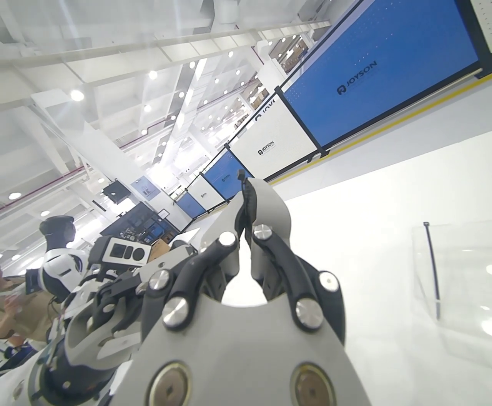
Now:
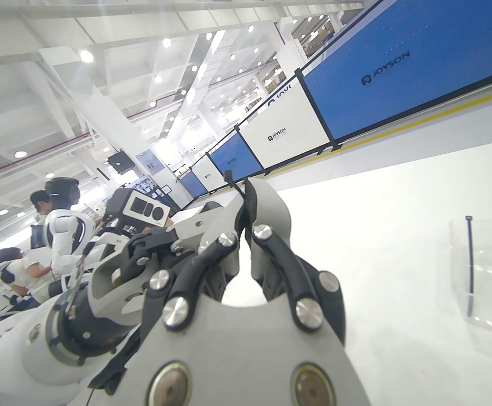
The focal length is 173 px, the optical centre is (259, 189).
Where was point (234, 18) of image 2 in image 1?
[214, 47]
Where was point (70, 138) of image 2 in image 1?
[64, 174]
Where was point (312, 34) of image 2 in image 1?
[288, 52]
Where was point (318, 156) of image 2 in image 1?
[308, 163]
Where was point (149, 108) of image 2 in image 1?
[141, 136]
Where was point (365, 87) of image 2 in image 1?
[341, 96]
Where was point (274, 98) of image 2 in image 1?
[261, 113]
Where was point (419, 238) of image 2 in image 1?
[391, 242]
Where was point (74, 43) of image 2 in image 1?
[65, 85]
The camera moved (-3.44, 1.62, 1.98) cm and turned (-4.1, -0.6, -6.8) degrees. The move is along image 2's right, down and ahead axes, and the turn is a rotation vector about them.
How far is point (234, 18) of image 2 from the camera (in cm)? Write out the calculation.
Same point in image 1: (214, 47)
Lens distortion: small
With the camera's turn undone = (214, 47) rotated by (4.1, 0.6, 6.8) degrees = (232, 21)
Disparity in y = 21 - 18 = 3 px, too small to triangulate
Estimated depth ≈ 365.2 cm
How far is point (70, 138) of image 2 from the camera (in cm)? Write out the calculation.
Same point in image 1: (64, 174)
Lens distortion: small
With the camera's turn undone = (64, 174) rotated by (4.1, 0.6, 6.8) degrees = (69, 139)
Disparity in x = 69 - 70 = -1 px, too small to triangulate
Estimated depth ≈ 369.0 cm
